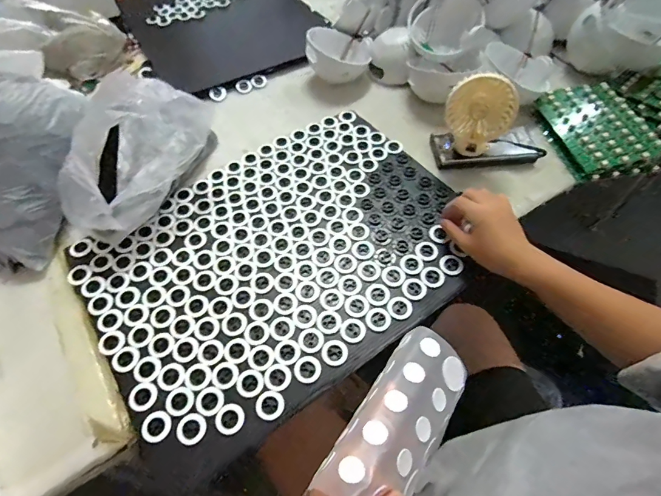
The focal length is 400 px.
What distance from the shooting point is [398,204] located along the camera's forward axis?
0.557 meters

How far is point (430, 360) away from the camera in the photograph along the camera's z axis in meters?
0.336

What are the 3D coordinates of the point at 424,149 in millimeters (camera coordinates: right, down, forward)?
(147, -153, 633)

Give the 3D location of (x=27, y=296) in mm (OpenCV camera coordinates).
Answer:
(-381, 61, 494)

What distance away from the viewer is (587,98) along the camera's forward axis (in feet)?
2.143

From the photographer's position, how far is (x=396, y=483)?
27.3 cm

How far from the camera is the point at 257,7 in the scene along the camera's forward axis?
895 mm

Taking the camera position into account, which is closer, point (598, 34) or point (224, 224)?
point (224, 224)

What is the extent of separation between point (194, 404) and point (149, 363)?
72 mm

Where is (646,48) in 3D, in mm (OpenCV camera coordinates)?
(491, -310, 639)

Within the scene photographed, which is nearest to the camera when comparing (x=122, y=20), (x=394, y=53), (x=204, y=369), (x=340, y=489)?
(x=340, y=489)

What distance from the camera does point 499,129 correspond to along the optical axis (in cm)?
56.6

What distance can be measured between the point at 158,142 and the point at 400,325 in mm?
408

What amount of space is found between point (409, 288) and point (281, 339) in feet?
0.534

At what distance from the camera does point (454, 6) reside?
65.5 cm

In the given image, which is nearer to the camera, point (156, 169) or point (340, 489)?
point (340, 489)

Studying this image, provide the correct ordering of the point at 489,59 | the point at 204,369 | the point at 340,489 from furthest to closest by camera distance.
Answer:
1. the point at 489,59
2. the point at 204,369
3. the point at 340,489

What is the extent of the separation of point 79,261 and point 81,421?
0.679 ft

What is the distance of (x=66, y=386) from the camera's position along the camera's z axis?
0.423 metres

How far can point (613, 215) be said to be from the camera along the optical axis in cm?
60.3

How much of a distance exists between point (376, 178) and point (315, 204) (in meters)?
0.100

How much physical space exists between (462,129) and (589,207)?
9.20 inches
